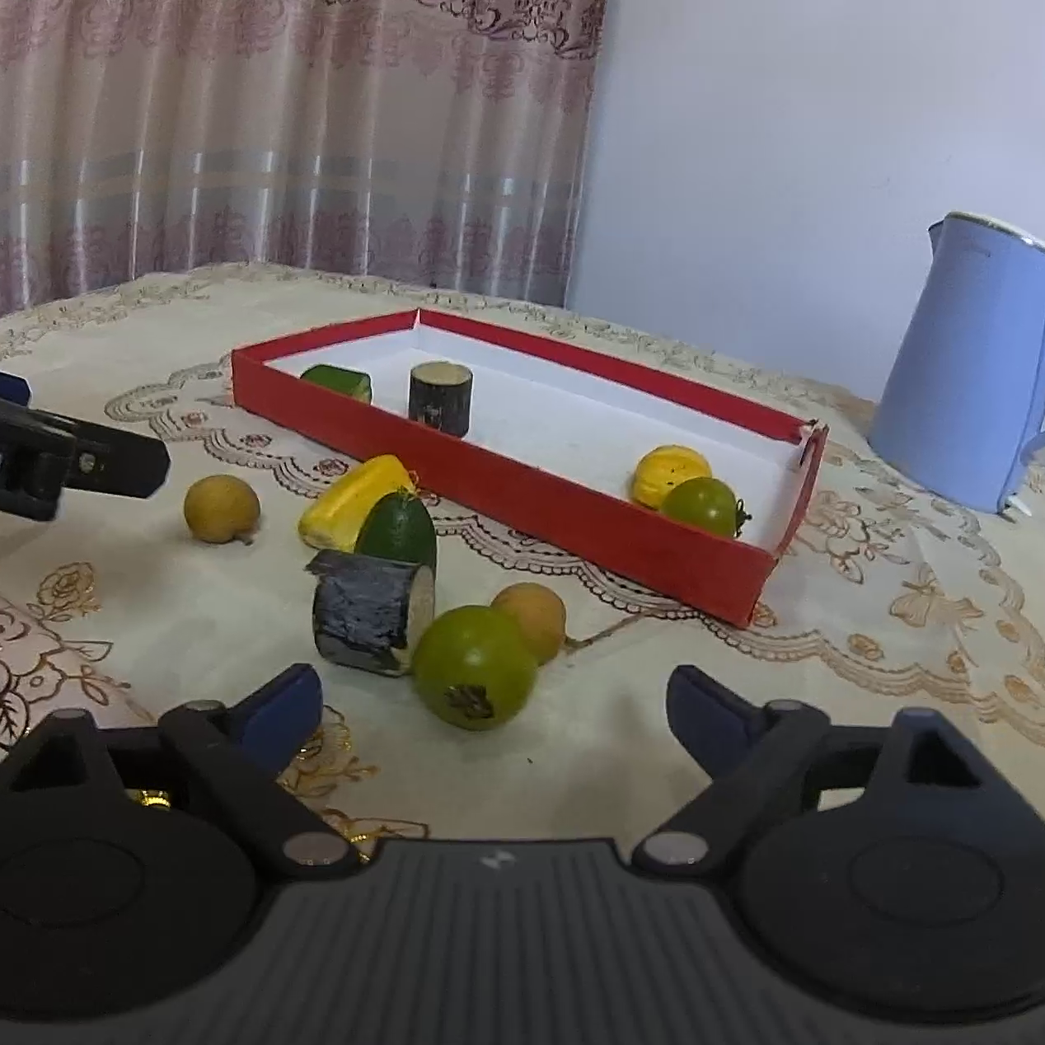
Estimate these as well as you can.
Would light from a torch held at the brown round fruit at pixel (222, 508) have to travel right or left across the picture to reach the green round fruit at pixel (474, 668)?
Right
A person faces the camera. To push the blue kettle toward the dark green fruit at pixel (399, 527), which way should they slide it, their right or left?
Right
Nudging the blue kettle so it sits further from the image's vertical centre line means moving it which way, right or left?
Right
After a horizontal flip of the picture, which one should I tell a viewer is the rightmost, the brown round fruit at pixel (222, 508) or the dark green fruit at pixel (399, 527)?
The brown round fruit
